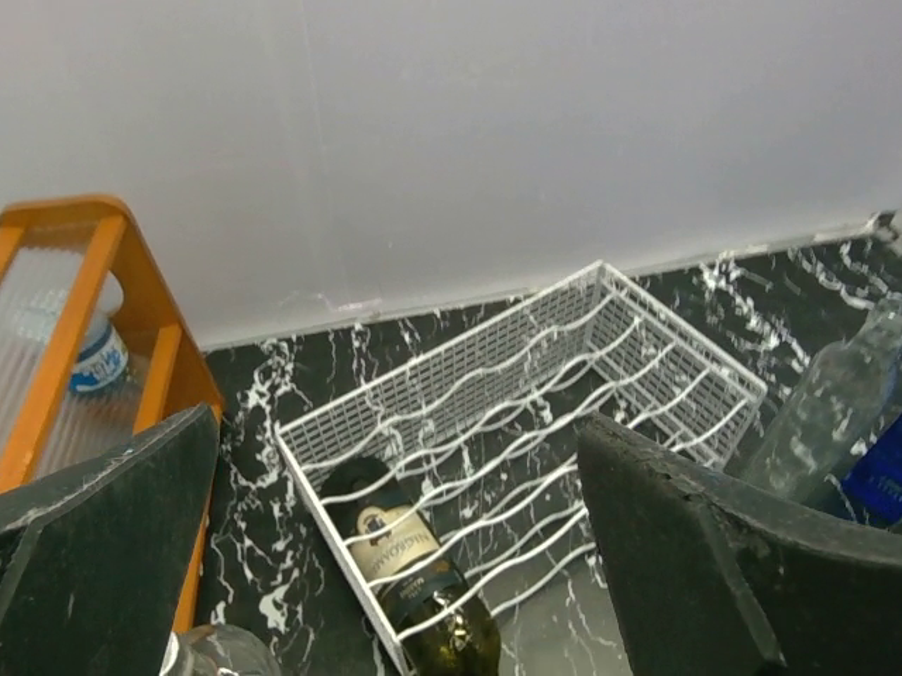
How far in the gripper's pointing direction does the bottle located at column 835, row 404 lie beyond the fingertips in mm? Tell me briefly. 174 millimeters from the fingertips.
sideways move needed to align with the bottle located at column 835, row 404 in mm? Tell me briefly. About 328 millimeters right, I think.
